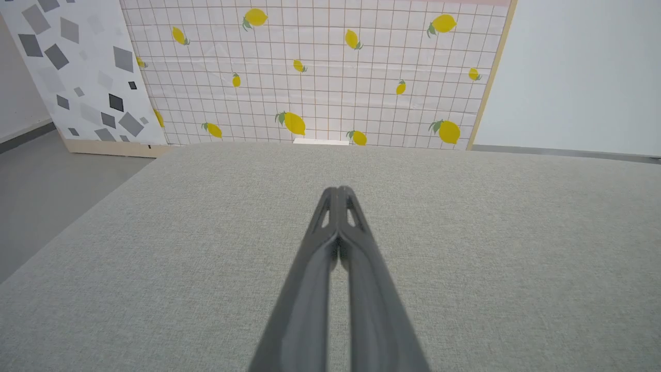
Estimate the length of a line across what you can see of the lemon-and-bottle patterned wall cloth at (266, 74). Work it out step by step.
True span ≈ 124.3 cm
Endpoints: (143, 74), (489, 74)
Apparent span = 489 - 143 = 346 px
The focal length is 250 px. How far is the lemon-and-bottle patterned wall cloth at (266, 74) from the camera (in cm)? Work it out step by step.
Distance from the camera = focal length · true span / apparent span = 250 · 124.3 / 346 = 89.8 cm
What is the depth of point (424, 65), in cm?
83.4
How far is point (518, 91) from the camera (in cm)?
99.3
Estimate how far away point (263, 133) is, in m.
1.023
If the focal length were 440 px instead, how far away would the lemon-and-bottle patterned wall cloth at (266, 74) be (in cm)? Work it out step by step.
Distance from the camera = focal length · true span / apparent span = 440 · 124.3 / 346 = 158.1 cm
